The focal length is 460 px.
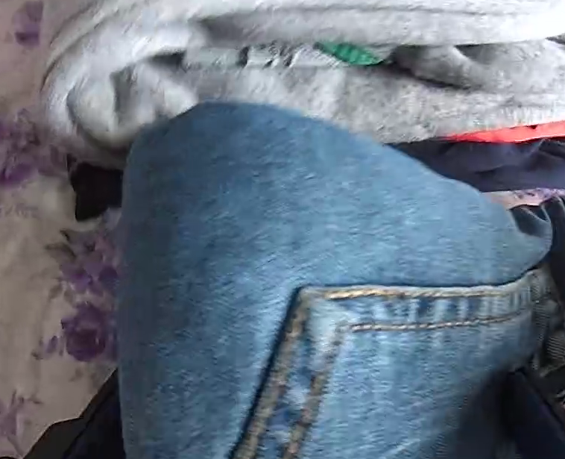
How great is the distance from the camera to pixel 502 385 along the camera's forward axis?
9.8 cm

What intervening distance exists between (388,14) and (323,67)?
2.4 cm

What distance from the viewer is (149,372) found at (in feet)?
0.240

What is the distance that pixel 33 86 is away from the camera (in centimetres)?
17.2

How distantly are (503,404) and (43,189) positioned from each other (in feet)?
0.523

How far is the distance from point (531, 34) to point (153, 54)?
0.357ft

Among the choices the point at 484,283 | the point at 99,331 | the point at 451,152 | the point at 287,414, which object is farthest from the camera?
the point at 451,152

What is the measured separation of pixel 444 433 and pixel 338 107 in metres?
0.089

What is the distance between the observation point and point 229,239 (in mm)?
77

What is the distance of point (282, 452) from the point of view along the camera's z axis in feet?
0.229

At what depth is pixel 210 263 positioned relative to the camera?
76 mm

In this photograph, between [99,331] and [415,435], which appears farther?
[99,331]

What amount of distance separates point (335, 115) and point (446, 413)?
8.3cm

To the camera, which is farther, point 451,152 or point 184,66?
point 451,152

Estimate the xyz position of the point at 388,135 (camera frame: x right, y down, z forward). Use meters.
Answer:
(0.033, -0.029, 0.138)

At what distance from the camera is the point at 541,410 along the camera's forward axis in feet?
0.273

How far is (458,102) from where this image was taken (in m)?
0.134

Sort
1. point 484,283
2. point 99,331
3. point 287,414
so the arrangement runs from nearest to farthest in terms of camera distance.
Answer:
point 287,414
point 484,283
point 99,331

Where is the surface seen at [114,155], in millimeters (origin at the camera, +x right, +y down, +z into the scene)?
(-43, -19, 112)

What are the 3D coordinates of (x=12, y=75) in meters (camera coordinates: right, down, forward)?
(-0.122, -0.069, 0.172)

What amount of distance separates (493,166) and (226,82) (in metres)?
0.134

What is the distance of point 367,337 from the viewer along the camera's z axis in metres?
0.080

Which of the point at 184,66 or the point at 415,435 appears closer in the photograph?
the point at 415,435
